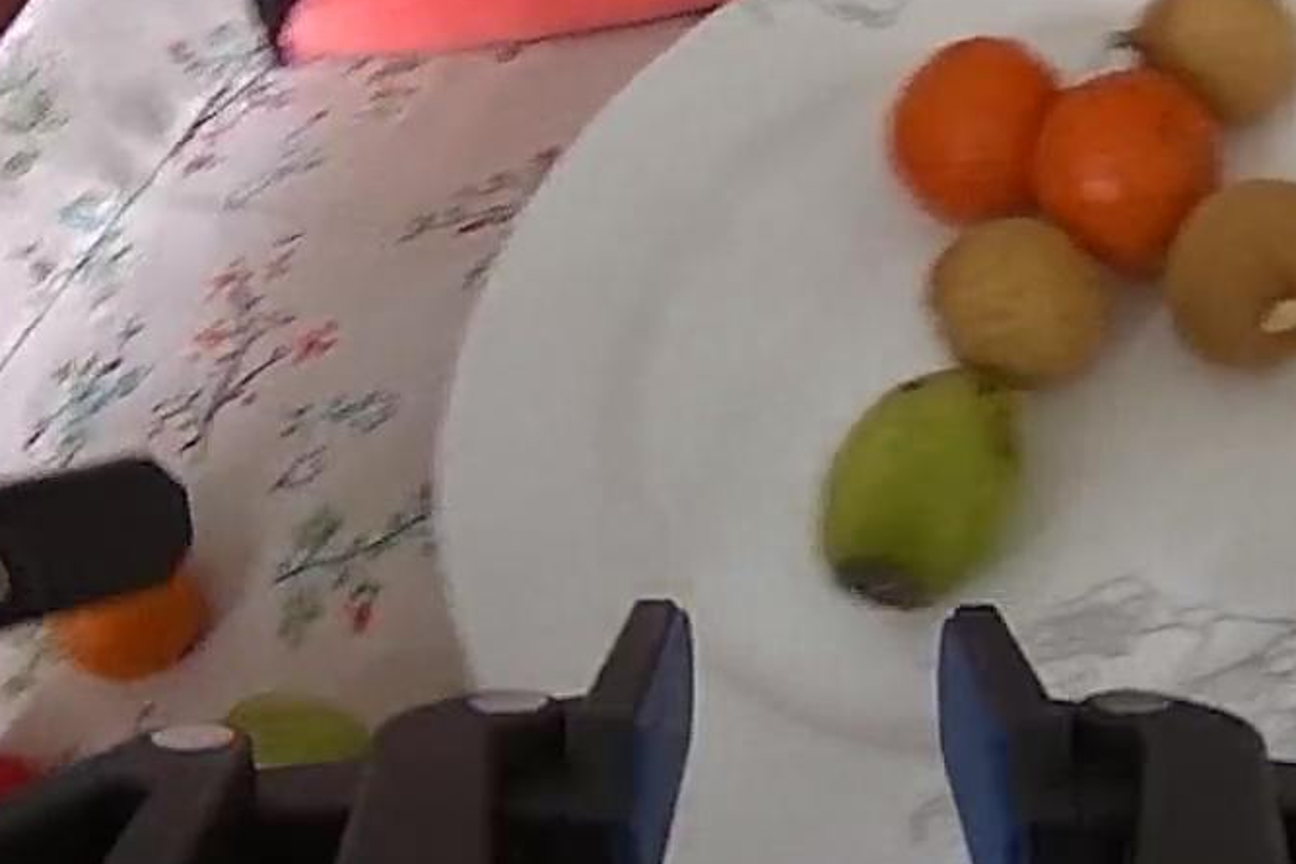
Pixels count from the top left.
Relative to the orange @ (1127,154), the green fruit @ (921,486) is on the left in the image.
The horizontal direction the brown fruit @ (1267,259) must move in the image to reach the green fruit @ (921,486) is left.
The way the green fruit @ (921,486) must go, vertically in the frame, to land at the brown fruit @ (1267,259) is up.
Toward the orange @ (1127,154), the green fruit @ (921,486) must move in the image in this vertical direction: up.
